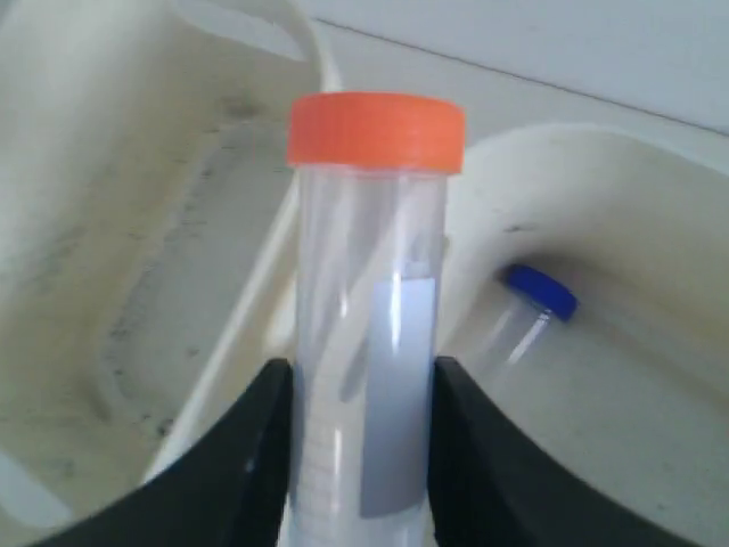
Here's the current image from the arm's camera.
What is the depth value of the orange-red cap seen at 360,130? From the lens, the orange-red cap seen at 360,130 is about 8.8 centimeters away.
I need the width of the blue cap seen at 545,291. The breadth of the blue cap seen at 545,291 is about 1.5 centimeters.
For my lab report, what is the width of the orange-red cap seen at 360,130? Width-wise, the orange-red cap seen at 360,130 comes in at 1.2 centimeters.
How long is the orange-red cap seen at 360,130 physically? In real life, the orange-red cap seen at 360,130 is about 3.0 centimeters long.
how long is the blue cap seen at 545,291 actually, not in the image The actual length of the blue cap seen at 545,291 is close to 3.7 centimeters.
Which is nearer in depth, the orange-capped tube seen at 376,156 or the blue cap seen at 545,291? Comparing the orange-capped tube seen at 376,156 and the blue cap seen at 545,291, the smaller distance from the camera belongs to the orange-capped tube.
